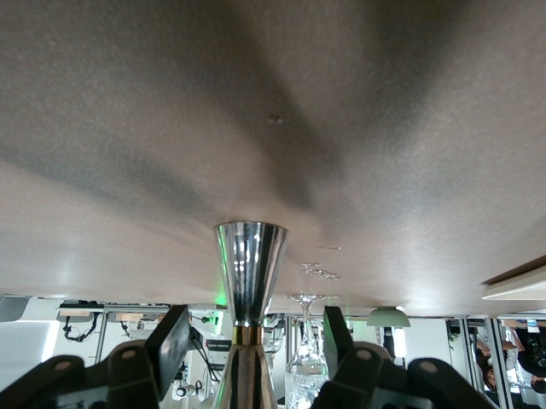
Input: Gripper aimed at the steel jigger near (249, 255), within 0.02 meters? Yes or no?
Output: No
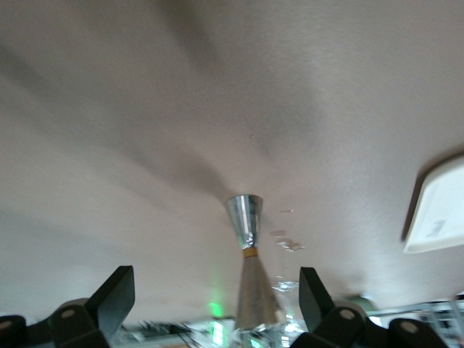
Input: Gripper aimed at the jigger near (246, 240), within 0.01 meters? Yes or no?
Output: No
